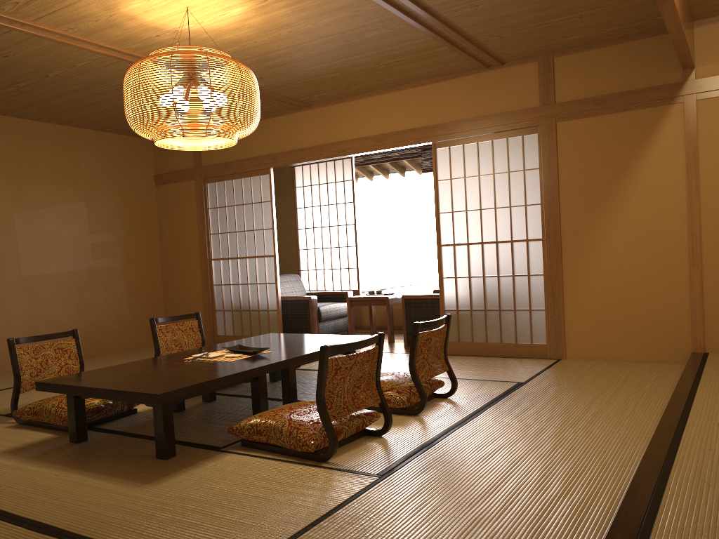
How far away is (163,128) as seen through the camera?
11.6ft

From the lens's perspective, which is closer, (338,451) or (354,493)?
(354,493)

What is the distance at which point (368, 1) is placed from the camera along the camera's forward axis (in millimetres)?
3813

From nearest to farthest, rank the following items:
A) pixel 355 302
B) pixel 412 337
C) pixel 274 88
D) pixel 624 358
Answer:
pixel 412 337 → pixel 624 358 → pixel 274 88 → pixel 355 302

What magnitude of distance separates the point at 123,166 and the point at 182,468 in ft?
17.1

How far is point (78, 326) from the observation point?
6.68 metres

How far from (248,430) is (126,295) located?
15.2 feet

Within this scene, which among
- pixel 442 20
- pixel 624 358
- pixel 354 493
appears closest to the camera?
pixel 354 493

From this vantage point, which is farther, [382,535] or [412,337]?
[412,337]

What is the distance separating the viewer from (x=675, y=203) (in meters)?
4.63

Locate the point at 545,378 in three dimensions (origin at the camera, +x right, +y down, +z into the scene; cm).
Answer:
(132, 69, 444)

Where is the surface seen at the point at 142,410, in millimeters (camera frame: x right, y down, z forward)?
(-1444, 853, 4138)

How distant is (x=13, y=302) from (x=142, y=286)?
1.53m

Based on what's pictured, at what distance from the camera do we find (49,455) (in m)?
3.22

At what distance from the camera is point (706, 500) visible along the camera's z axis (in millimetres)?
2010

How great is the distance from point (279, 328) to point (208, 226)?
1519 millimetres

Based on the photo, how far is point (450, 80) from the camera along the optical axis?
550 centimetres

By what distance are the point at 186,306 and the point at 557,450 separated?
549 centimetres

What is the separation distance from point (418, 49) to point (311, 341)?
7.77 feet

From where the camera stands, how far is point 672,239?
4658 mm

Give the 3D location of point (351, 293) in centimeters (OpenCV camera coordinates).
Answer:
(-10, 14, 760)

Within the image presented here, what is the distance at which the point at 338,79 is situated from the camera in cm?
546

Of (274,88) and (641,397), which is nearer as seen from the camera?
(641,397)
